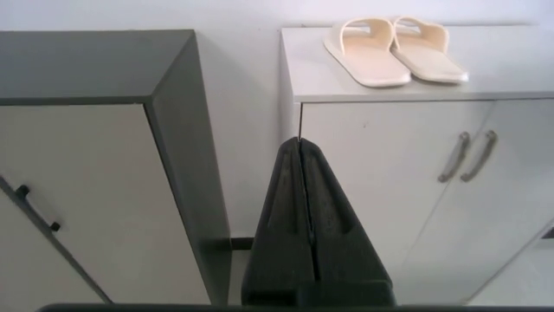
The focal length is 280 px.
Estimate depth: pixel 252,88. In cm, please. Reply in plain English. The distance from the camera to pixel 252,88 is 62.1 centimeters.
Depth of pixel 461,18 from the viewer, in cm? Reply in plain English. Looking through the camera, pixel 461,18 is about 54.1 centimeters away.
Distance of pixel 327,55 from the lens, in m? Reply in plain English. The camera is separated from pixel 327,55 by 0.415 meters.
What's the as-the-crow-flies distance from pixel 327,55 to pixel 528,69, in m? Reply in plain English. The real-world distance between pixel 327,55 and pixel 528,69 is approximately 0.267 meters.
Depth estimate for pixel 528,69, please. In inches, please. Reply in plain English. Pixel 528,69 sits 14.6 inches from the camera.
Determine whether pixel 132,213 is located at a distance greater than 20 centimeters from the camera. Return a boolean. True
